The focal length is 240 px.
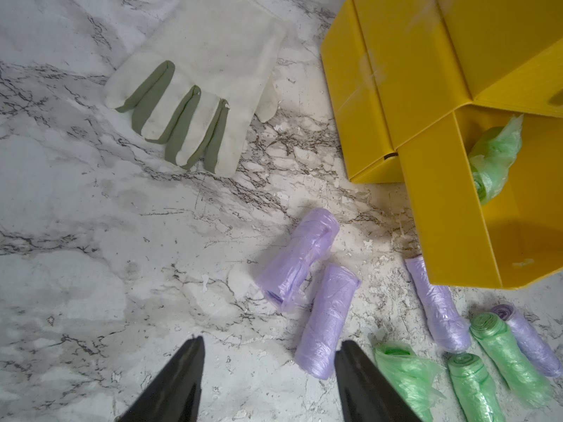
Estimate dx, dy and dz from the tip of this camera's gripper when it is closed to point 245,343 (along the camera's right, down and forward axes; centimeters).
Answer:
(-2.9, 6.4, 12.5)

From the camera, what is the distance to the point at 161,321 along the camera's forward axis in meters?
0.198

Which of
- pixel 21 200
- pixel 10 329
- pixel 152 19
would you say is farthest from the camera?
pixel 152 19

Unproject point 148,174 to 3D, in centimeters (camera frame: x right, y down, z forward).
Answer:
(-13.0, -3.3, 22.5)

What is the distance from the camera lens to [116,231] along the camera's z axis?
202 millimetres

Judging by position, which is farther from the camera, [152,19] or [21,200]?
[152,19]

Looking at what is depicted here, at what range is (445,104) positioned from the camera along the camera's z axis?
0.650ft

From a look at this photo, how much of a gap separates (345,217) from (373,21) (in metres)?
0.198

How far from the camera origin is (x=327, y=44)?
1.078 feet

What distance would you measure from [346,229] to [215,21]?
29.6cm

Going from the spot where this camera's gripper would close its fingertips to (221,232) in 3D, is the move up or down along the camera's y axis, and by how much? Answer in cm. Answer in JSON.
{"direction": "up", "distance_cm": 3.1}

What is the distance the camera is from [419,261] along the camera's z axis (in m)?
0.298

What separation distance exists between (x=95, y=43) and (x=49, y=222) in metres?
0.181

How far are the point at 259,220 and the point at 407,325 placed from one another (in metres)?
0.215

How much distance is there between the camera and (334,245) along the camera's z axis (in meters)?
0.282

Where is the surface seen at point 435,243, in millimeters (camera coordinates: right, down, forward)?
(137, 28, 220)

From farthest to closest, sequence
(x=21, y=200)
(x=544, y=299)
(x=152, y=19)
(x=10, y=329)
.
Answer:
(x=544, y=299) → (x=152, y=19) → (x=21, y=200) → (x=10, y=329)

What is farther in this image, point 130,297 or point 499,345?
point 499,345

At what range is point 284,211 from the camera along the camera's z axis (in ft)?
0.887

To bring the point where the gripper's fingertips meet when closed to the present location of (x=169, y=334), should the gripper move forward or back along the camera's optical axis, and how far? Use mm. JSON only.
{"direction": "forward", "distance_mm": 103}

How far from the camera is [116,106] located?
222mm

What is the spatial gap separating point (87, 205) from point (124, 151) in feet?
0.191

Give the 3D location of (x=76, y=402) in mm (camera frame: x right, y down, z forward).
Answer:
(-153, 133, 164)

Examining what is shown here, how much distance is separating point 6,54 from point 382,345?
0.460 metres

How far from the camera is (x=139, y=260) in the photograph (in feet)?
0.667

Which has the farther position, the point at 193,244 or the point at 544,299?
the point at 544,299

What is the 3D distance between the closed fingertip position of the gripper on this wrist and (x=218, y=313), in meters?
0.139
